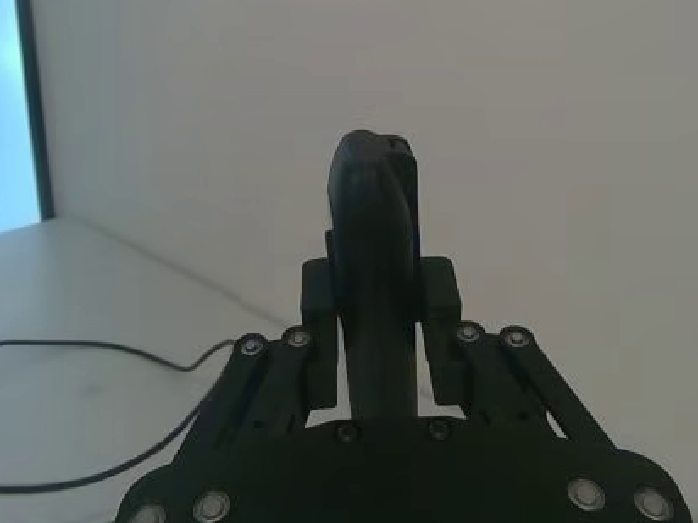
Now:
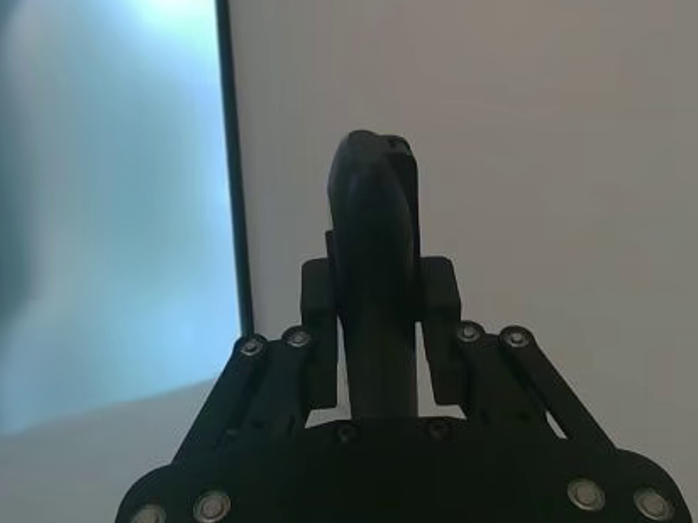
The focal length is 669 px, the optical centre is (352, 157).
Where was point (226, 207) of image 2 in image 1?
[16, 51]
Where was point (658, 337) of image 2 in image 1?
[421, 163]
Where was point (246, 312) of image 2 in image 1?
[42, 160]
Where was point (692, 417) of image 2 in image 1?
[441, 224]
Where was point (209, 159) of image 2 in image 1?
out of view
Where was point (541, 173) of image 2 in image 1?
[336, 24]
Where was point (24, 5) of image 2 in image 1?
out of view
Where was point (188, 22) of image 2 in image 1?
out of view
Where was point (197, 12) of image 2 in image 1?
out of view
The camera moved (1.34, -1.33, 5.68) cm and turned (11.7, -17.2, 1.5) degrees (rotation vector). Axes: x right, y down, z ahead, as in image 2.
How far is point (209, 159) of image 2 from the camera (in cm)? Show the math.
Match in image 1: out of view, so can't triangulate
Depth by eye ≈ 108.7 cm
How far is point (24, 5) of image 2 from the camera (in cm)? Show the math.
Match in image 1: out of view, so can't triangulate
Depth by eye ≈ 97.7 cm
